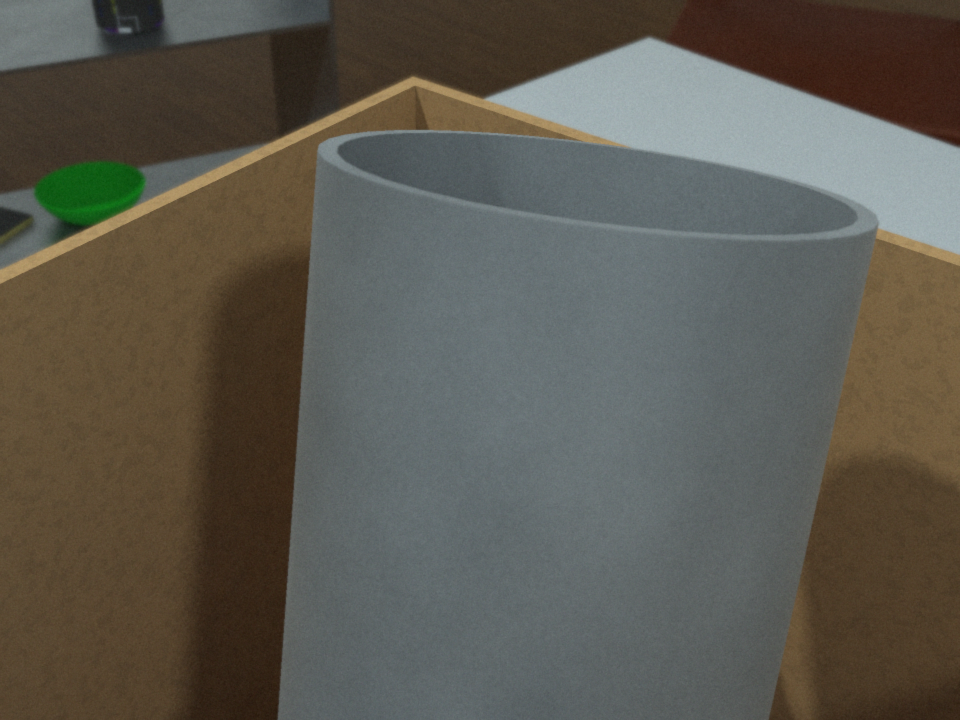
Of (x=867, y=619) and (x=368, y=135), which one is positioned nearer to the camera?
(x=368, y=135)

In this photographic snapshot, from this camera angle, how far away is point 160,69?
8.790 ft

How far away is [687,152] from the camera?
78.1cm

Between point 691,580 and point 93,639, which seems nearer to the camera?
point 691,580

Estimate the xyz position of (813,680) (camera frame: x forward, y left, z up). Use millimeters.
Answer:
(325, -94, -90)

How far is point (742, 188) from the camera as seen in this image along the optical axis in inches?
8.41

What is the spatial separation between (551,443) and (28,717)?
0.631 feet

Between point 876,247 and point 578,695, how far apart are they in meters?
0.134

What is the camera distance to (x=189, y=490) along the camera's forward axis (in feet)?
0.983

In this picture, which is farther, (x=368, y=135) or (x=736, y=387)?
(x=368, y=135)

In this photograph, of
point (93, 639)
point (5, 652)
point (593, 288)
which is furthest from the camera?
point (93, 639)

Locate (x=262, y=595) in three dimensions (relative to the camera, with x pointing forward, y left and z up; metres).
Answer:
(0.345, 0.065, -0.070)

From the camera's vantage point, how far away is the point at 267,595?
1.138ft

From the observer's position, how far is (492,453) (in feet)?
0.509

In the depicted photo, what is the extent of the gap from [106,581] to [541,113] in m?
0.603

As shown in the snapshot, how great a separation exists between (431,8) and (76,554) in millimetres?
2933

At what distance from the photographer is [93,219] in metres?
1.503

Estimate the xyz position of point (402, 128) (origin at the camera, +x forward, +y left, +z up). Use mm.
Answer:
(315, 21, 63)

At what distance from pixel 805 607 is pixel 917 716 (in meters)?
0.040

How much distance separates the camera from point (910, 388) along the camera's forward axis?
262 mm

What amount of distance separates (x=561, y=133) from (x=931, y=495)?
125 mm

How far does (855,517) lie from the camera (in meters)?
0.289

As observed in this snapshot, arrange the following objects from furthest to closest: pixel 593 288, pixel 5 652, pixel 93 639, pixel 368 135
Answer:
pixel 93 639 → pixel 5 652 → pixel 368 135 → pixel 593 288
